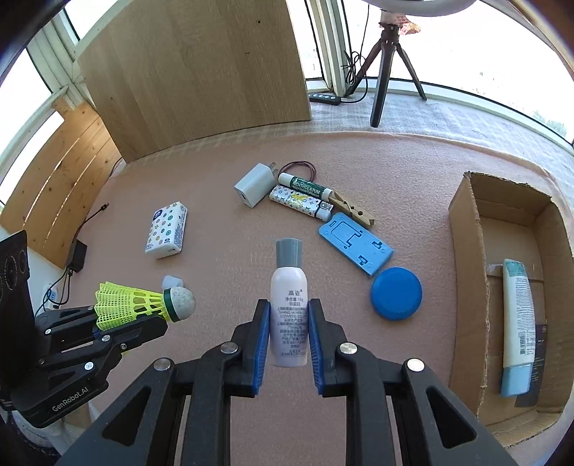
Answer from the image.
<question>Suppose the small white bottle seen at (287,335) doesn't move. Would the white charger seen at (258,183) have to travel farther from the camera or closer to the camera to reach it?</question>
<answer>Closer.</answer>
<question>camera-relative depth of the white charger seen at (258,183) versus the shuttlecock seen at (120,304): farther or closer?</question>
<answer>Farther.</answer>
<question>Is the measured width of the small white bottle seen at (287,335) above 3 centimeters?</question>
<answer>No.</answer>
